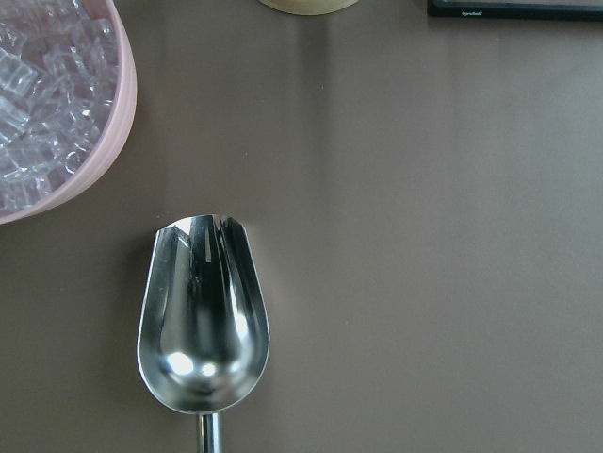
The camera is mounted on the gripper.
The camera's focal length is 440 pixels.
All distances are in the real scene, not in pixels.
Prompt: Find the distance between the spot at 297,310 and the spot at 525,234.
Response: 7.6 inches

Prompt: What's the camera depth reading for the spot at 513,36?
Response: 13.9 inches

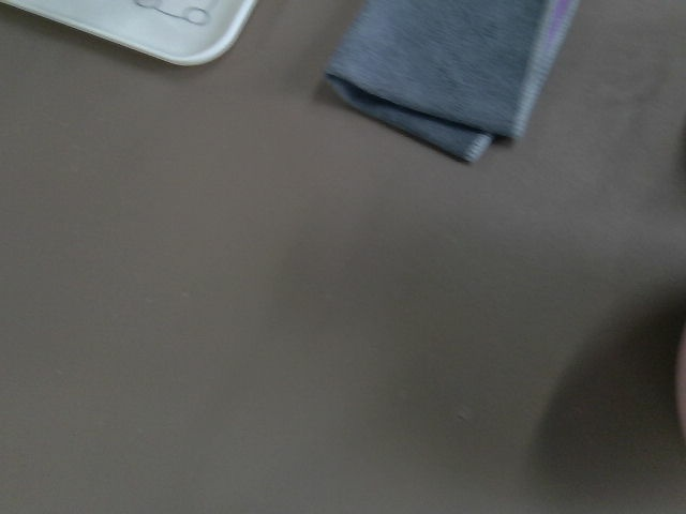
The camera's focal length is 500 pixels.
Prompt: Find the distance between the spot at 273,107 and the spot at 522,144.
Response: 6.3 inches

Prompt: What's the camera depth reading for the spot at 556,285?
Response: 11.1 inches

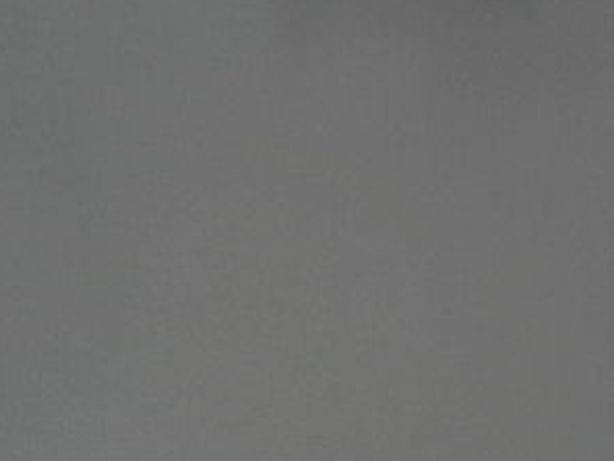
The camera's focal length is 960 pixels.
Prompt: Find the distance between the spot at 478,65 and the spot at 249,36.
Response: 3.6 inches

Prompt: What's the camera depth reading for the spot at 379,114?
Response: 15.4 inches

